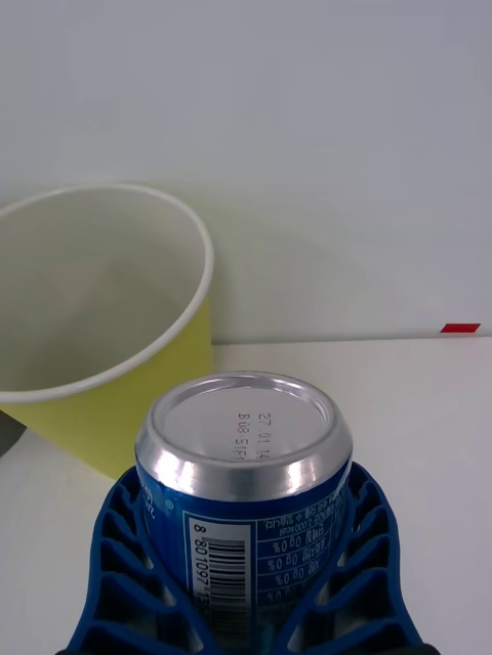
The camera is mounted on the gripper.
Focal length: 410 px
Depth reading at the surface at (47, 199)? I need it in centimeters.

around 33.3 cm

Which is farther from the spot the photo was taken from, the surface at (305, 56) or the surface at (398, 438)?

the surface at (398, 438)

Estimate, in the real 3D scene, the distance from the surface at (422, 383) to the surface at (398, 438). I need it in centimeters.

around 8.0 cm

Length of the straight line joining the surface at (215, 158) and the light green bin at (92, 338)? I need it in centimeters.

around 23.7 cm

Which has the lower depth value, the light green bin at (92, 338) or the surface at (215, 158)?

the surface at (215, 158)

